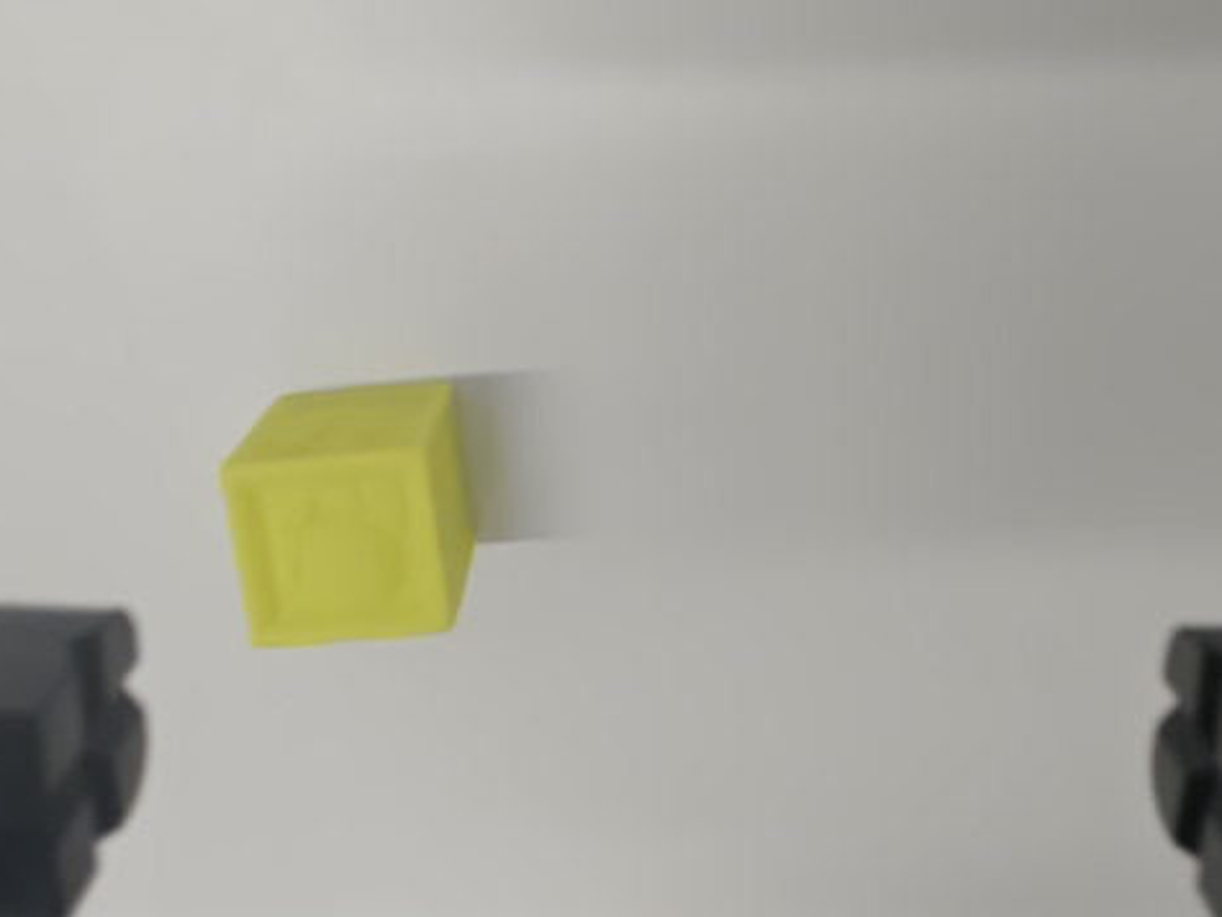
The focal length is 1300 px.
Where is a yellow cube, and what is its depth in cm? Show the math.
Position in the image: (342, 484)
Edges: (333, 392), (364, 637)
Apparent size = √((364 - 333)² + (637 - 392)²) = 247 px
Physical size ≈ 7.2 cm
Distance from the camera = focal length × physical size / apparent size = 1300 × 7.2 / 247 = 37.9 cm
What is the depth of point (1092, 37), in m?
0.36
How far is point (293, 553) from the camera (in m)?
0.35
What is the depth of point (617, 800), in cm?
42.9
